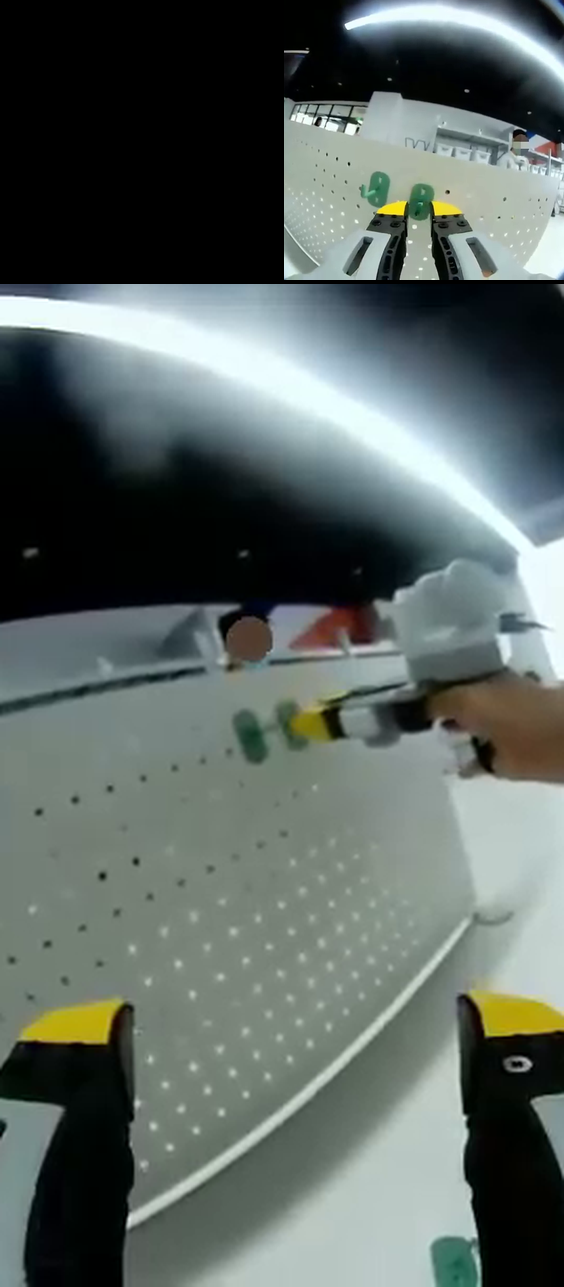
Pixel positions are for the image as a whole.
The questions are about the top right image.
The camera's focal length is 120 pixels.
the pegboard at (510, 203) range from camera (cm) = 11.3
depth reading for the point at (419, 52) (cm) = 163.2
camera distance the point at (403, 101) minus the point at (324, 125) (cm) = -44.7
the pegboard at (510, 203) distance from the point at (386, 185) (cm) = 15.7
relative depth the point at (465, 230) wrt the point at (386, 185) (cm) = -7.0
